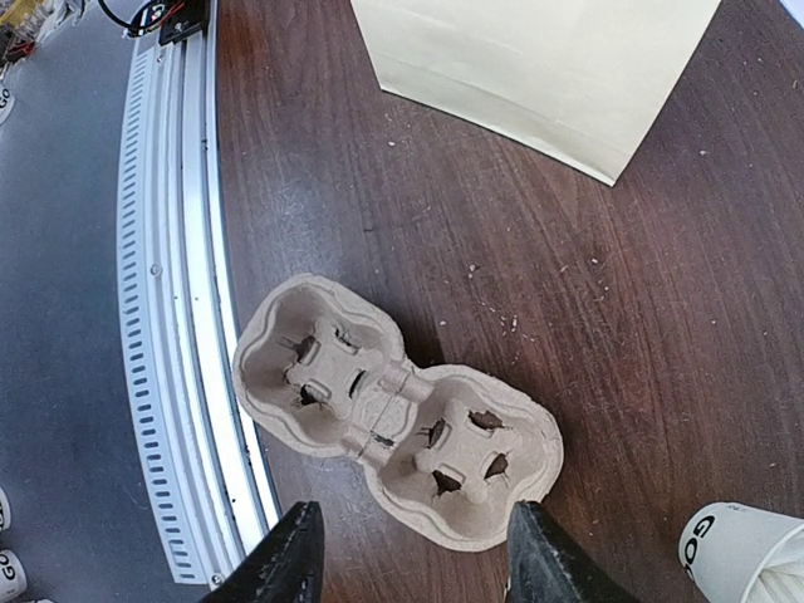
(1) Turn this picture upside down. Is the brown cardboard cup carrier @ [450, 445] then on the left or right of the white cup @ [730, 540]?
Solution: Right
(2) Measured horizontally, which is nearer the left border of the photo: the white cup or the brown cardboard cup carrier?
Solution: The brown cardboard cup carrier
